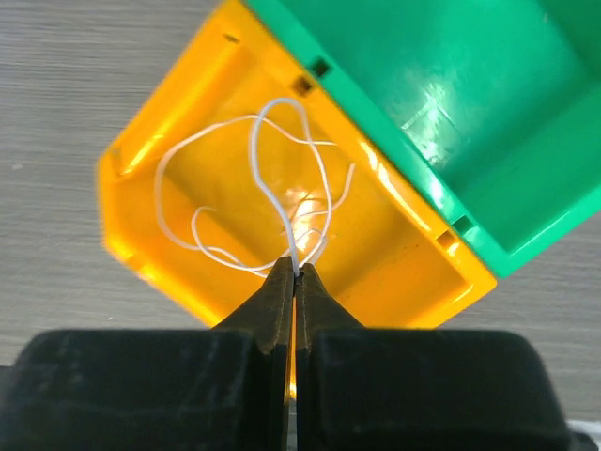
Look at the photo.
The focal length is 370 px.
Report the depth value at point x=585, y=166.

I'd say 16.0 cm.

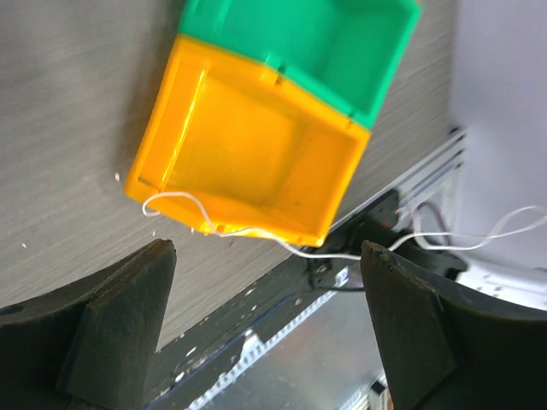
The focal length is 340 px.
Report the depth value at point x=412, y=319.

I'd say 9.5 cm.

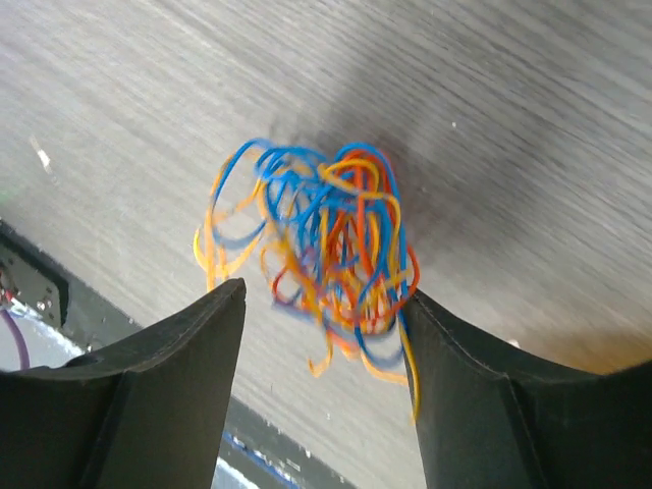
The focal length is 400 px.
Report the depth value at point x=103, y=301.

I'd say 30.4 cm.

